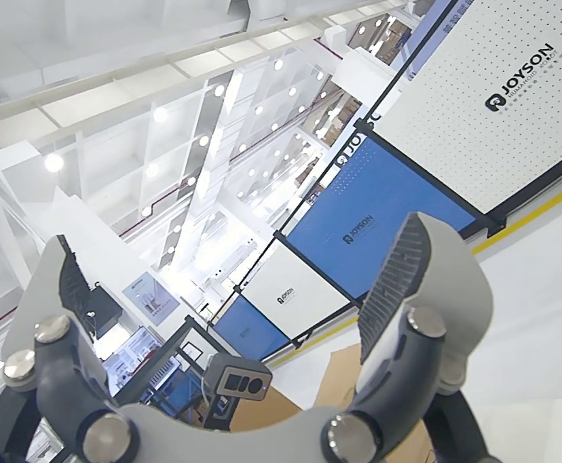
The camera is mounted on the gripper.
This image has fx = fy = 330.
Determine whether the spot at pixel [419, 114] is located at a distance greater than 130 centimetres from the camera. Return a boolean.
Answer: true
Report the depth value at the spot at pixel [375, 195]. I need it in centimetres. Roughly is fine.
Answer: 258 centimetres
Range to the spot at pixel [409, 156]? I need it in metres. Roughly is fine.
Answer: 2.34 metres
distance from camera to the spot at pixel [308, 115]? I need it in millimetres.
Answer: 7357 millimetres
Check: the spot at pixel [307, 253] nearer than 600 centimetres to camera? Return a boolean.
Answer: true
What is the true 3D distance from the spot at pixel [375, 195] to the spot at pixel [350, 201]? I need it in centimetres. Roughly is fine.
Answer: 22 centimetres
